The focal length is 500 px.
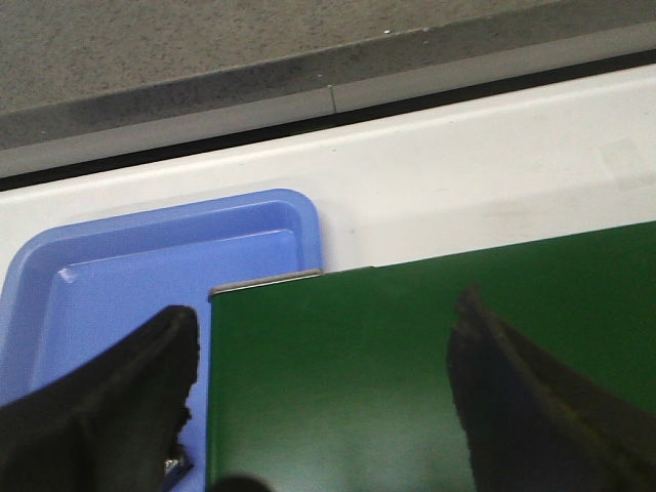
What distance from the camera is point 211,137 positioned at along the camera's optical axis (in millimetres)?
490

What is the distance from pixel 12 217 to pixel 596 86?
0.553 metres

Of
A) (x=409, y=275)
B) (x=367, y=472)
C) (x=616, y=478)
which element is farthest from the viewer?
(x=409, y=275)

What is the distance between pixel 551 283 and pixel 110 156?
1.344 ft

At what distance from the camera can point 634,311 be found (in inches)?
11.30

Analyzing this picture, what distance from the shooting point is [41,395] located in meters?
0.075

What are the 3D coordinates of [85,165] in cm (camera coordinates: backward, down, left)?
(-50.0, -5.7, 24.0)

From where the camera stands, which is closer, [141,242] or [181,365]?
[181,365]

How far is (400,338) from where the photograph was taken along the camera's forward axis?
0.985 ft

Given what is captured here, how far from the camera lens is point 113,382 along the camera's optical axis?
0.260ft

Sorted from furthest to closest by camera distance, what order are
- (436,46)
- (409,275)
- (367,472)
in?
(436,46) → (409,275) → (367,472)

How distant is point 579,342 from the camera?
283 millimetres

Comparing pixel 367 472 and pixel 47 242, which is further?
pixel 47 242

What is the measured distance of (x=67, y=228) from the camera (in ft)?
1.400

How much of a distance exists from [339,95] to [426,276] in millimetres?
203

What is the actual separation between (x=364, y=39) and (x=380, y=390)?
0.264 metres

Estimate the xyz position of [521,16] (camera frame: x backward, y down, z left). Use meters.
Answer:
(-0.392, -0.160, -0.149)

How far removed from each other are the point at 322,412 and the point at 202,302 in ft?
0.528

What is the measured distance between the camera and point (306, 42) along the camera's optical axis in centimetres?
40.6

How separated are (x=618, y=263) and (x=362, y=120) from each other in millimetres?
262

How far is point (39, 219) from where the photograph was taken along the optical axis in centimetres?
47.7

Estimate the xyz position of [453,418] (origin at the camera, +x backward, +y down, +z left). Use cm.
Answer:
(-27.4, 10.6, -6.8)

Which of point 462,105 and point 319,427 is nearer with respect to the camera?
point 319,427
